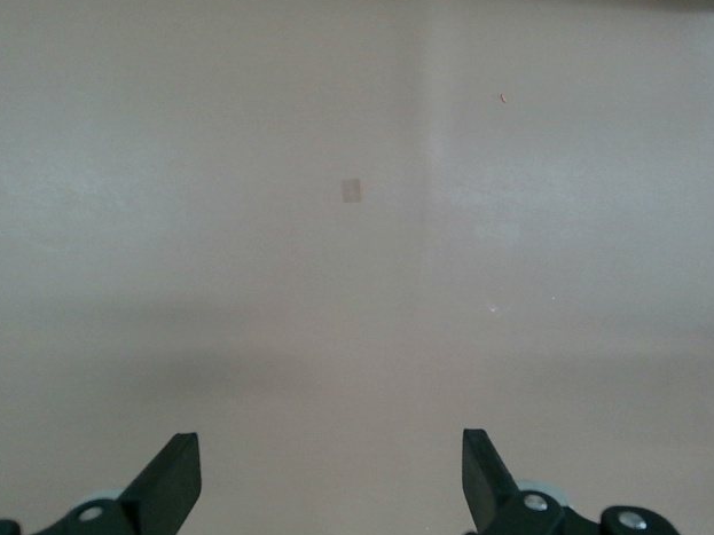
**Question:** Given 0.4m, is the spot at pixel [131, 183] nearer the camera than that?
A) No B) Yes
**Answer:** A)

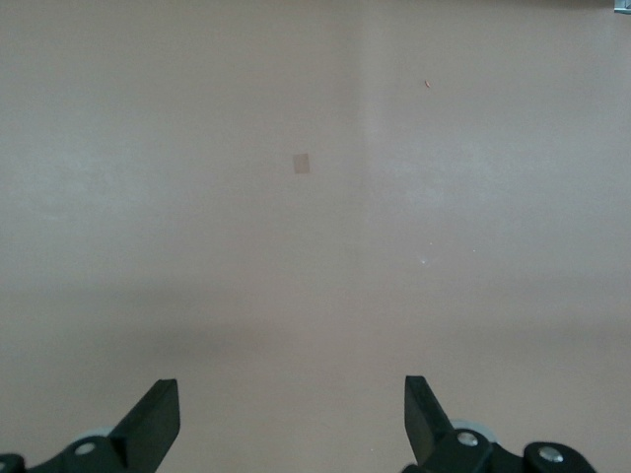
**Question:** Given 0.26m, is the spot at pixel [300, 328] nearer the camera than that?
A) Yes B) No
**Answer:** B)

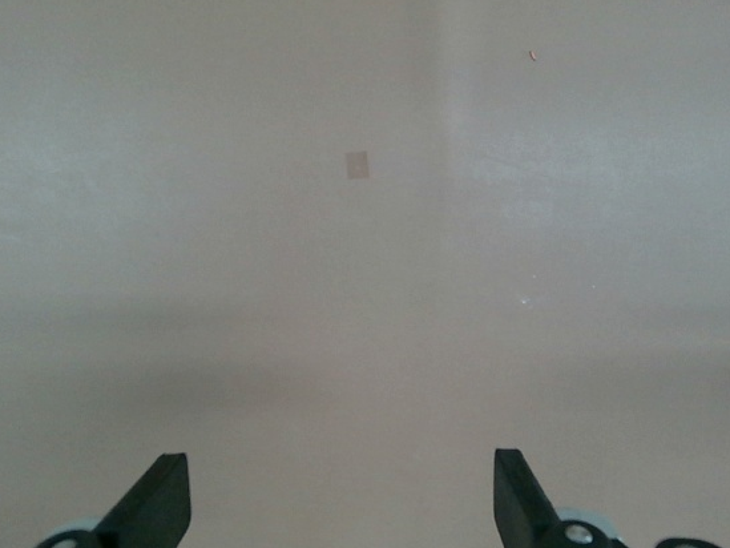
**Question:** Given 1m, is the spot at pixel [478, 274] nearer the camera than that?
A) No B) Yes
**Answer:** B)

